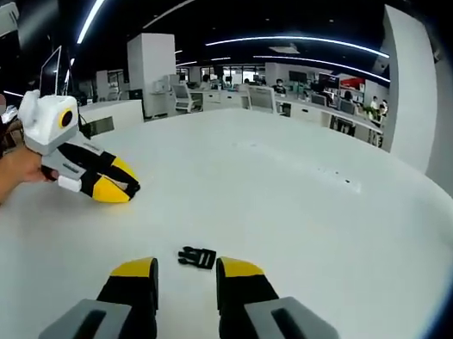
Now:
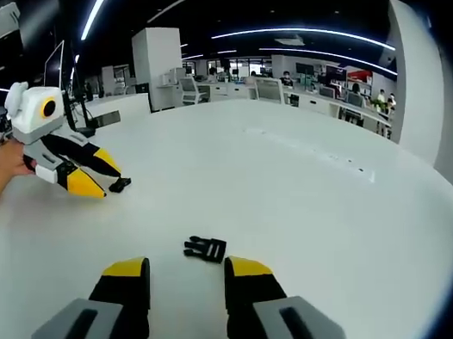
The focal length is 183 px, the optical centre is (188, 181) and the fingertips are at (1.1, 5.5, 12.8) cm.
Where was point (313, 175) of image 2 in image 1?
[301, 188]
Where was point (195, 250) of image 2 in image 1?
[188, 259]
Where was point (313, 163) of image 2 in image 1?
[304, 175]
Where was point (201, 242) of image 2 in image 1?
[193, 252]
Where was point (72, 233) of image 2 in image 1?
[78, 238]
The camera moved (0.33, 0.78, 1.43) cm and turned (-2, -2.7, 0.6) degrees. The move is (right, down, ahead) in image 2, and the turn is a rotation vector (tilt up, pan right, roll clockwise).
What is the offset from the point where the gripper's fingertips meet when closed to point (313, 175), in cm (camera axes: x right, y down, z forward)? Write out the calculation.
Same point in image 1: (301, 188)
Lens distortion: too large to triangulate
Depth: about 21.9 cm
Right of the camera: about 18.0 cm
Down from the camera: about -0.9 cm
Offset = (right, down, depth) - fingertips = (18.0, -0.9, 21.9) - (1.1, 5.5, 12.8) = (16.9, -6.4, 9.1) cm
Between the fingers? no
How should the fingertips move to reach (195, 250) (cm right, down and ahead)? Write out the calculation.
Same point in image 1: (188, 259)
Lens distortion: small
With the camera's turn undone = (188, 259) rotated by (2, 2.7, -0.6) degrees = (197, 252)
Shift in x = 197 - 195 = 2 px, too small to triangulate
Depth: about 13.8 cm
Right of the camera: about 0.5 cm
Down from the camera: about 5.6 cm
Offset = (right, down, depth) - fingertips = (0.5, 5.6, 13.8) - (1.1, 5.5, 12.8) = (-0.6, 0.1, 1.0) cm
Between the fingers? maybe
